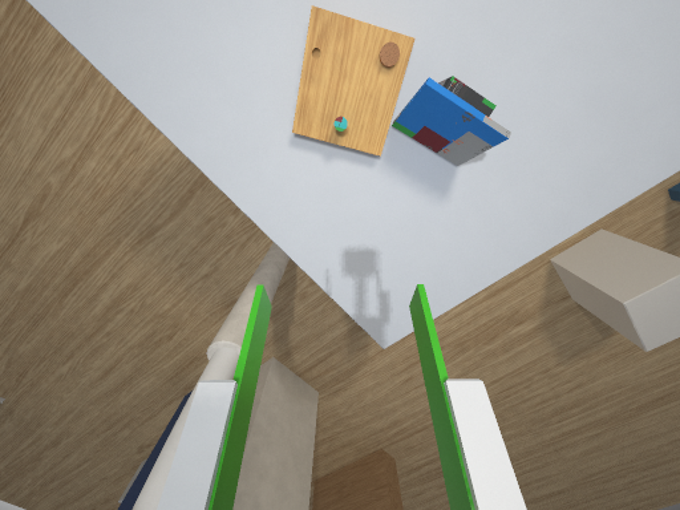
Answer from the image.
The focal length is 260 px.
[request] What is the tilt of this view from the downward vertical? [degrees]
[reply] 25
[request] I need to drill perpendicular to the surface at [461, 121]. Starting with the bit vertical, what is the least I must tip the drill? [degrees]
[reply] 61
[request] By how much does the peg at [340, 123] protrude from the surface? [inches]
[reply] 0.9
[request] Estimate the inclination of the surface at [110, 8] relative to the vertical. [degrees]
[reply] 90
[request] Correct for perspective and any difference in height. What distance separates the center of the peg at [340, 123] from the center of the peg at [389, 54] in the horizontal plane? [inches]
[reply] 4.1
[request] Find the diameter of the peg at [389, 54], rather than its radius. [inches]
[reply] 1.0
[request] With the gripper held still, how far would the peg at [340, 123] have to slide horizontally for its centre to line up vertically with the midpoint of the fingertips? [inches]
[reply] 3.4
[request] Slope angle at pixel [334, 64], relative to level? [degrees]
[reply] 0
